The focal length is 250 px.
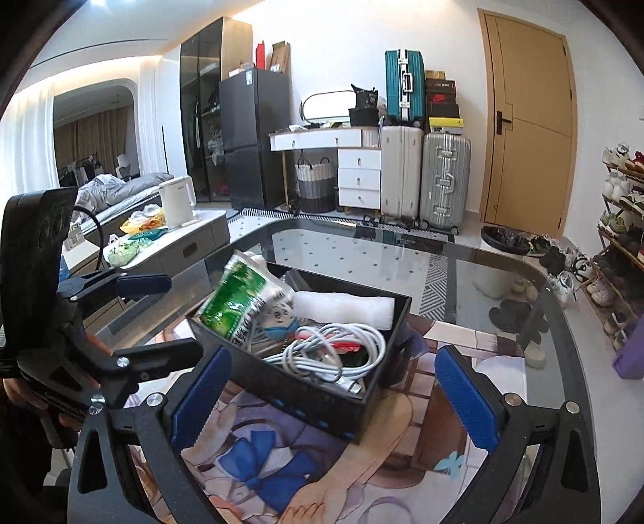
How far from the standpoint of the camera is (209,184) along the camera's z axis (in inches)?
99.21

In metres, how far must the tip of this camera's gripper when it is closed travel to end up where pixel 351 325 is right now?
0.042

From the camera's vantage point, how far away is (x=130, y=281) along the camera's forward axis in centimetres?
15.8

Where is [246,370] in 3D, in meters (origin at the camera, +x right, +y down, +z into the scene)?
(-0.072, 0.074, 0.184)

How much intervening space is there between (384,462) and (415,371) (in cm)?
10.4

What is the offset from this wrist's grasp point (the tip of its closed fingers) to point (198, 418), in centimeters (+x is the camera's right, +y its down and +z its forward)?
(-4.9, 1.3, -6.1)

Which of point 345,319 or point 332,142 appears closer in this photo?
point 345,319

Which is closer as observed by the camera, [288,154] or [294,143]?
[294,143]

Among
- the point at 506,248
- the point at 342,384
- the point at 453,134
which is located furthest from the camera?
the point at 453,134

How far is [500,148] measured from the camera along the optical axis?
1.547 meters

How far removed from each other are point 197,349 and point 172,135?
350.0 centimetres

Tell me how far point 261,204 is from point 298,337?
7.529 ft

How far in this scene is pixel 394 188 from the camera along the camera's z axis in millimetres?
1725

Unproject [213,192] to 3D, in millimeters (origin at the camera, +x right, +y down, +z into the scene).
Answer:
(-1441, -1037, 2564)

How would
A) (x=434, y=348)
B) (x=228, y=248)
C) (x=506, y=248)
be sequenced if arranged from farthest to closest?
(x=506, y=248) → (x=228, y=248) → (x=434, y=348)

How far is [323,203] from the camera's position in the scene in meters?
2.080

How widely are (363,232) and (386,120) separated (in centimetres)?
145.4

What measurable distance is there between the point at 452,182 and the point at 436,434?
170.5 cm

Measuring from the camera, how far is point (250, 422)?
0.185 m

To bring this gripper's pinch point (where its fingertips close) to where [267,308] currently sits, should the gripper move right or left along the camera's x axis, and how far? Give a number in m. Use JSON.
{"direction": "left", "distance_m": 0.057}

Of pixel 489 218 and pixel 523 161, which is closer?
pixel 523 161

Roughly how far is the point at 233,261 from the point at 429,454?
0.787ft

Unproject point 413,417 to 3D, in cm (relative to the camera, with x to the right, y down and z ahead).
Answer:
(7.0, 12.3, 18.7)

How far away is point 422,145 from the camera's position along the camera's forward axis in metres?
1.487

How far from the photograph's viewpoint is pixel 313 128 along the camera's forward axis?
5.700 ft

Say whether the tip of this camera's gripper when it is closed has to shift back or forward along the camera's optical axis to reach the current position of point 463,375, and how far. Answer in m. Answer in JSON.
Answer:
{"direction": "back", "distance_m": 0.049}

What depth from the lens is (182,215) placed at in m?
0.978
